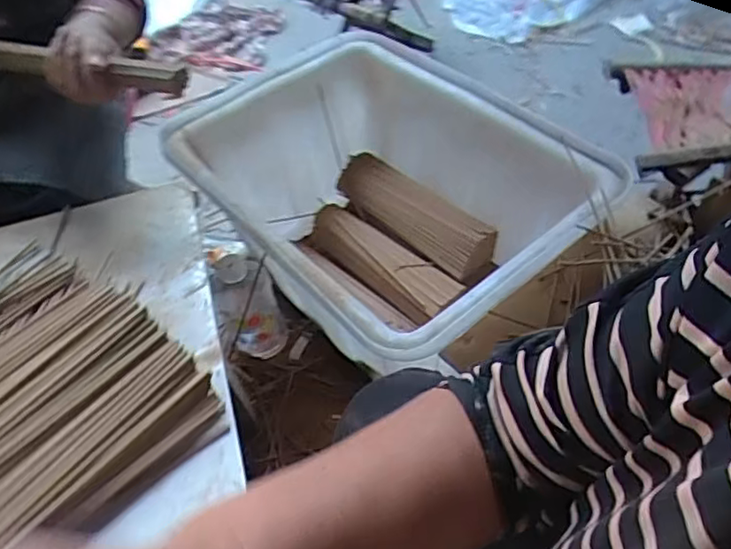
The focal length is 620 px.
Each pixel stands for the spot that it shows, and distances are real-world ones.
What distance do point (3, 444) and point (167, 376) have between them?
0.121 meters

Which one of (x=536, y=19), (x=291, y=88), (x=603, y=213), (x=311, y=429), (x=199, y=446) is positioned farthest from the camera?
(x=536, y=19)

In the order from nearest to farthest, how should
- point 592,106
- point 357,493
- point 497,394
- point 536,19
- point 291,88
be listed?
point 357,493 < point 497,394 < point 291,88 < point 592,106 < point 536,19

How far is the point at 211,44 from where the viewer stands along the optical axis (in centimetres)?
163.2

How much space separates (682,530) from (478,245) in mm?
795

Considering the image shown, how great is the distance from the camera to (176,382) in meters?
0.483

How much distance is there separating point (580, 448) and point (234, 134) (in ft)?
2.678

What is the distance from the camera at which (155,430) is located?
46.6cm

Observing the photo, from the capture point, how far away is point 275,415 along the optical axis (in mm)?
945

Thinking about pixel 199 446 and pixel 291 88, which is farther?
pixel 291 88

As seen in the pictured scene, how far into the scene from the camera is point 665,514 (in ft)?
0.692

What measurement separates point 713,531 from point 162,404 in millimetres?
387

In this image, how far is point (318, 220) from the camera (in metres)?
1.110

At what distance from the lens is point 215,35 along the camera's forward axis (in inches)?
65.28

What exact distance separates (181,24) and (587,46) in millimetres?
1059

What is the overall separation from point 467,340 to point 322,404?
11.99 inches

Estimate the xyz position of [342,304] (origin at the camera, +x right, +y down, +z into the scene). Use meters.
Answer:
(-0.025, 0.033, 0.696)

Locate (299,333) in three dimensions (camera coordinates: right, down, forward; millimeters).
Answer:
(-111, 99, 1039)

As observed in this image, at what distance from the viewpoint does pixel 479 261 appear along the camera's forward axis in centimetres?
100.6

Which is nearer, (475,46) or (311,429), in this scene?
(311,429)

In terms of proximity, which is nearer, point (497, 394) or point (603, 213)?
point (497, 394)

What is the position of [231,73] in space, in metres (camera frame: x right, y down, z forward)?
(-0.335, -0.501, 1.541)

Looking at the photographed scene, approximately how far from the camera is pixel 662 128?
0.860 meters
